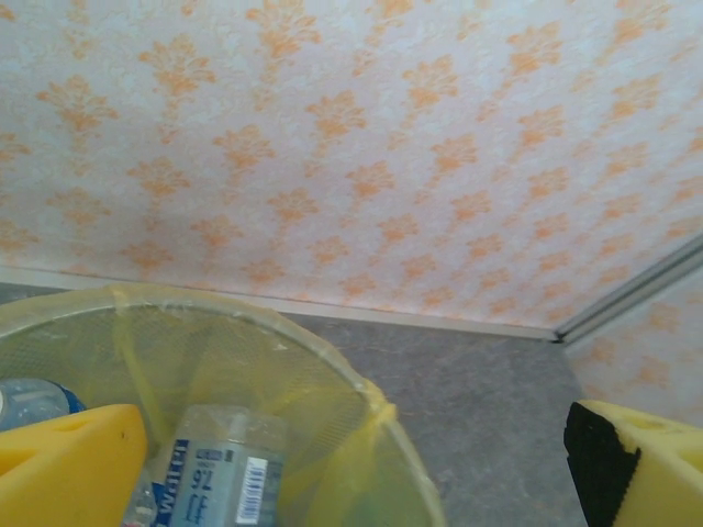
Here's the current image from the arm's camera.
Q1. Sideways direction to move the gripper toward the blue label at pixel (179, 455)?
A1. left

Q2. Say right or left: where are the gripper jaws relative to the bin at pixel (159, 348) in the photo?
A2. right

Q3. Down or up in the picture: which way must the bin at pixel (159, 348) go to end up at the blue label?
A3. down

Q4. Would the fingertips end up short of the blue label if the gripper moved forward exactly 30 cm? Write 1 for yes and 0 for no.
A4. 0

